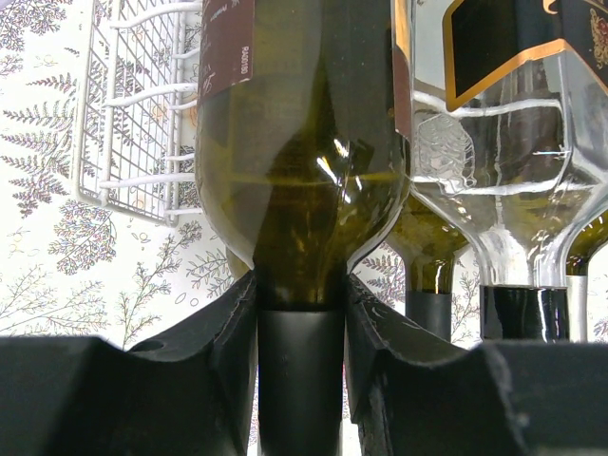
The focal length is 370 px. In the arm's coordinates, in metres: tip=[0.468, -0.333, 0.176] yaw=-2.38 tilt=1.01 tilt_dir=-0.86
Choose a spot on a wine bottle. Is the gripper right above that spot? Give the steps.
Wine bottle: at (592, 237)
Going straight down, the gripper lands at: (300, 279)
Gap right in the image ~ 0.190 m
Gap up in the image ~ 0.028 m
Image right, in the arm's axes = (cos(yaw), sin(yaw)) = (cos(-2.38), sin(-2.38)) = (-0.724, -0.690)
Image up, in the arm's axes = (-sin(yaw), cos(yaw)) = (0.690, -0.724)
Move = gap right * image right + gap up * image up = 0.190 * (-0.724, -0.690) + 0.028 * (0.690, -0.724) = (-0.118, -0.151) m
Goal = tip + move = (0.468, -0.333) + (-0.118, -0.151) = (0.350, -0.484) m
Distance to move = sqrt((-0.118)**2 + (-0.151)**2) = 0.192 m
Lined up (within 0.02 m)? 0.192 >= 0.02, so no
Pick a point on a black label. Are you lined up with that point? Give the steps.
Black label: at (490, 35)
Going straight down, the gripper lands at: (300, 279)
Gap right in the image ~ 0.058 m
Gap up in the image ~ 0.078 m
Image right, in the arm's axes = (cos(yaw), sin(yaw)) = (cos(-2.38), sin(-2.38)) = (-0.724, -0.690)
Image up, in the arm's axes = (-sin(yaw), cos(yaw)) = (0.690, -0.724)
Move = gap right * image right + gap up * image up = 0.058 * (-0.724, -0.690) + 0.078 * (0.690, -0.724) = (0.012, -0.096) m
Goal = tip + move = (0.468, -0.333) + (0.012, -0.096) = (0.480, -0.429) m
Distance to move = sqrt(0.012**2 + (-0.096)**2) = 0.097 m
Lined up (within 0.02 m)? 0.097 >= 0.02, so no
